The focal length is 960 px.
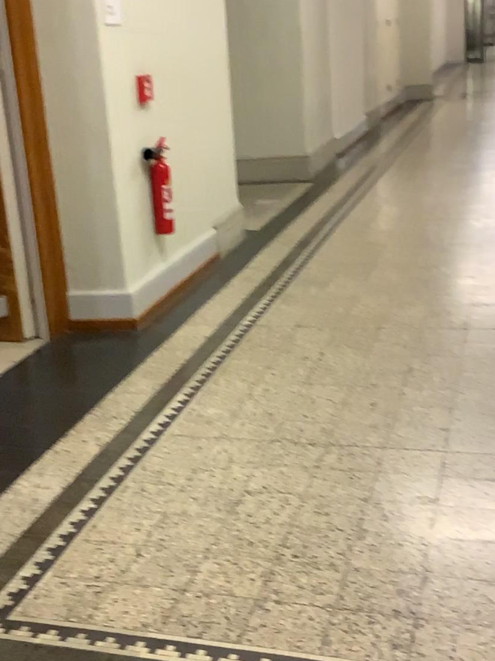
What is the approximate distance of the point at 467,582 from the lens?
254 centimetres

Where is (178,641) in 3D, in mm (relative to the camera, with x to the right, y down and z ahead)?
(-169, 763, 2349)

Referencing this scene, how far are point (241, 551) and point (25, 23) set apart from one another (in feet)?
9.76

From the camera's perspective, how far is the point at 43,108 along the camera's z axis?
470 centimetres

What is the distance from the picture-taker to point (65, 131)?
4.74 metres

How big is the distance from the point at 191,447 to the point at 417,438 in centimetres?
79

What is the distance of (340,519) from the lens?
2.89 metres

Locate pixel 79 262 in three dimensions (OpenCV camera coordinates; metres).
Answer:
(-0.87, -0.35, 4.93)

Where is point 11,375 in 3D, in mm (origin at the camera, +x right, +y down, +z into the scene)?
(-1075, 203, 4319)

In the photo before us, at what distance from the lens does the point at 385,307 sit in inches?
194

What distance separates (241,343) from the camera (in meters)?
4.53

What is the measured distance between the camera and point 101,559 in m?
2.74

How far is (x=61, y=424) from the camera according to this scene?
3.71 metres

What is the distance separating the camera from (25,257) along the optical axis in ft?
15.4
